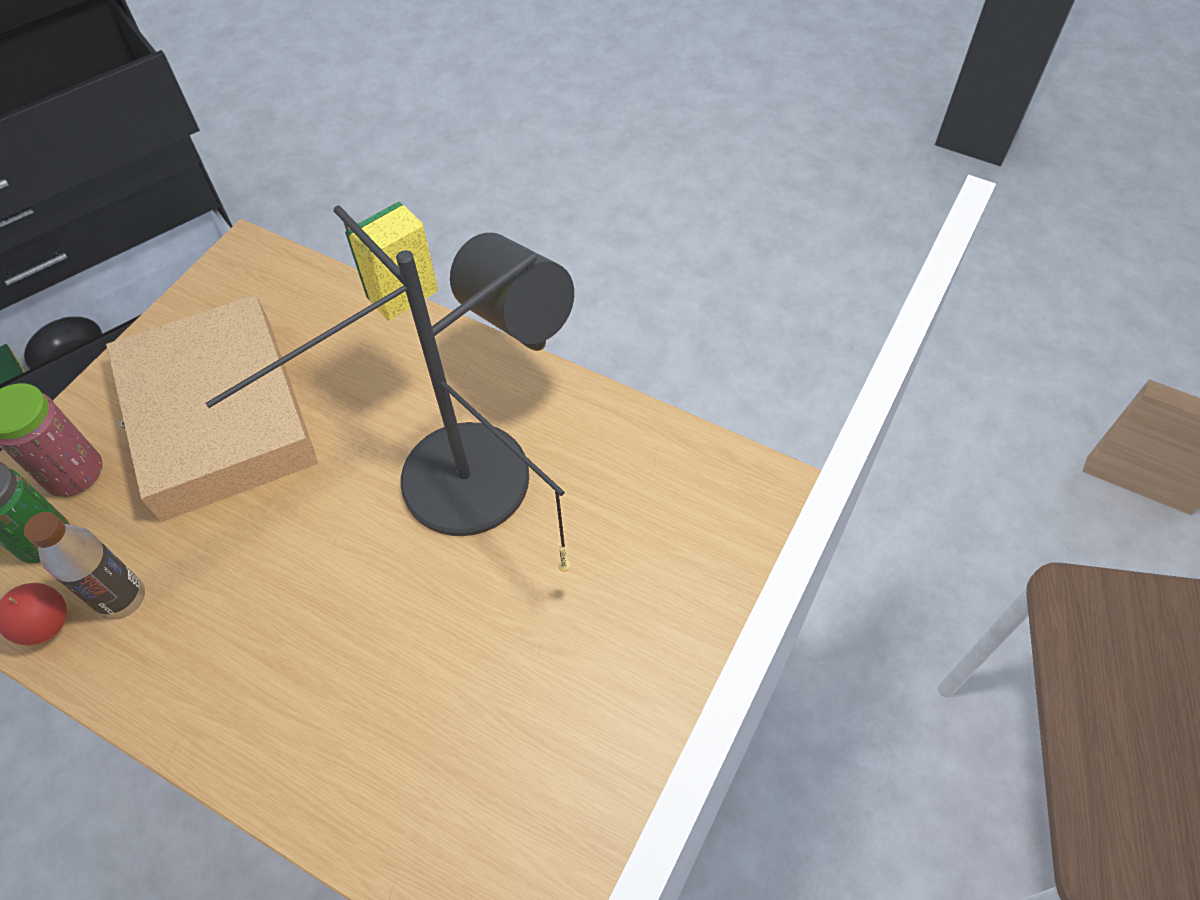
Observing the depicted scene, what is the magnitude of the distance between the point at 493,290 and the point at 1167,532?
152.1cm

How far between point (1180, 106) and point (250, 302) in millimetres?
2405

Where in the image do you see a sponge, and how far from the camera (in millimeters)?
(392, 239), 831 millimeters

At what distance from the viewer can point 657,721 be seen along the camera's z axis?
2.985ft

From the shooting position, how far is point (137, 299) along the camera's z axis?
2129mm

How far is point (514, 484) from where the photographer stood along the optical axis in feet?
3.40

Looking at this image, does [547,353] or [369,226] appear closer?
[369,226]

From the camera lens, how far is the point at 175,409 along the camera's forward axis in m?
1.05

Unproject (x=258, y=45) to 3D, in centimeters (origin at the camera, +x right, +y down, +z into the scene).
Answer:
(-94.7, -112.2, 262.7)

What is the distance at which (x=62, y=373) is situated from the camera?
1.87 meters

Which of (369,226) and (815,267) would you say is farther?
(815,267)

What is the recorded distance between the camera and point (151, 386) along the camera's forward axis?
1065 mm

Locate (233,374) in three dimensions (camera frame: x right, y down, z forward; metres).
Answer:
(-0.415, -0.085, 1.072)

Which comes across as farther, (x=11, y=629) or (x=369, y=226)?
(x=11, y=629)

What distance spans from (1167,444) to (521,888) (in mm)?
1440

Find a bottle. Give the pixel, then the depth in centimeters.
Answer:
[85,566], 88.9 centimeters

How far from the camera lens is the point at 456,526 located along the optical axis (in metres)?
1.01

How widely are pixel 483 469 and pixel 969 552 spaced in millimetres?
1107

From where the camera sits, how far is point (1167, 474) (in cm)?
175.0
